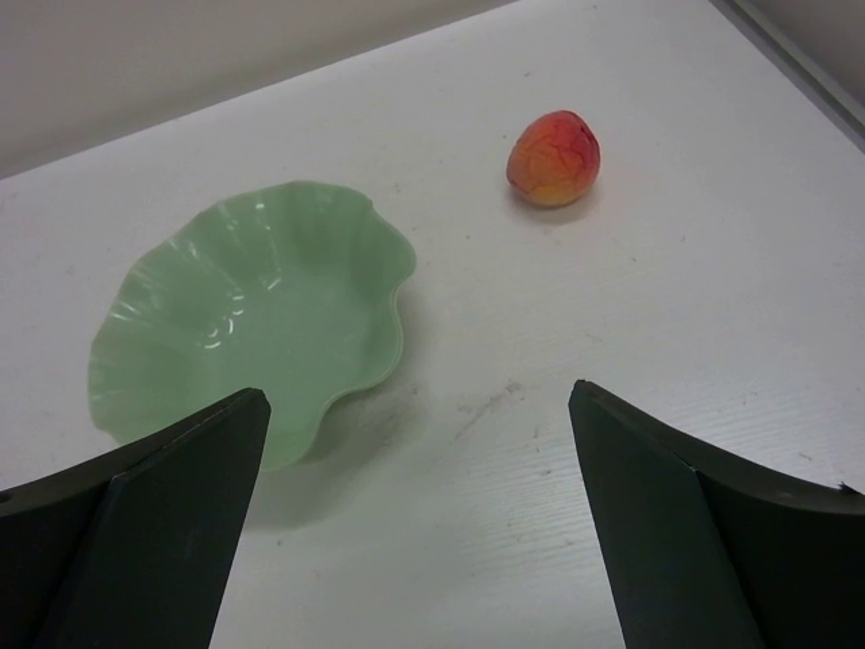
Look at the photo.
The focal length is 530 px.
> Sideways, where's the pale green scalloped fruit bowl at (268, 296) compared to the fingertips? Use cm. Just the number. Use signs: + is right.
-12
> How far left or right of the fingertips is the round red-orange peach? Use cm. Just the number. Positive means right.
+9
> How far does the TCP still need to travel forward to reach the level of the round red-orange peach? Use cm. Just the number.
24
> fingertips to the pale green scalloped fruit bowl, forward component along the gripper's axis only? Use cm. Just the number.
21
